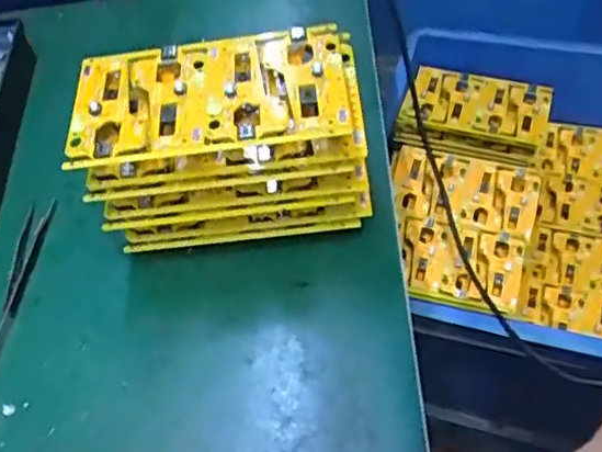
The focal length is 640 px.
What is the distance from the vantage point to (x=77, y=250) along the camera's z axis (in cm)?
39.9

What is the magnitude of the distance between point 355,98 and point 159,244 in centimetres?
14.2

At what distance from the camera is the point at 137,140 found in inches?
12.16

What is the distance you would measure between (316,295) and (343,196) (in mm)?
63

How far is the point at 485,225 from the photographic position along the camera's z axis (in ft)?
2.165

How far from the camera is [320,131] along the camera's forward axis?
29.9cm

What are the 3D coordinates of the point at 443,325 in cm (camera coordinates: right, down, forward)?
(13.8, 9.7, 63.4)

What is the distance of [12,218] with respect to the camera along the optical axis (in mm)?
415

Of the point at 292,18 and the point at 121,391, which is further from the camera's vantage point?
the point at 292,18

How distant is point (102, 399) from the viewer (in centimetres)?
34.0

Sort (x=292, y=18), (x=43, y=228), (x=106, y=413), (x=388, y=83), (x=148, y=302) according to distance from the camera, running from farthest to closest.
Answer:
(x=388, y=83) → (x=292, y=18) → (x=43, y=228) → (x=148, y=302) → (x=106, y=413)

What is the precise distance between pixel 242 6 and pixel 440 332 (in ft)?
1.191

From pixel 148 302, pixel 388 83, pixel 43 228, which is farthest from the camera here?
pixel 388 83

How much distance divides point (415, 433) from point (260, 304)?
0.108 metres

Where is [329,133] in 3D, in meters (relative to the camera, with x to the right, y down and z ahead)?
(0.013, -0.043, 0.299)

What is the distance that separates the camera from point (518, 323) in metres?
0.600

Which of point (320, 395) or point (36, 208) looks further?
point (36, 208)

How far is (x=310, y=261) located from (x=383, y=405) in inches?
3.58

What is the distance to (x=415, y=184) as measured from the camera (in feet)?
2.169

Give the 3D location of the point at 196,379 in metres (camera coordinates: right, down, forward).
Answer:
(-0.056, 0.083, 0.344)

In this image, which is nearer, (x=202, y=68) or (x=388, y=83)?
(x=202, y=68)

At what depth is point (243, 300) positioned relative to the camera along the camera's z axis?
1.207 ft

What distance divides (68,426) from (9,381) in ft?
0.166
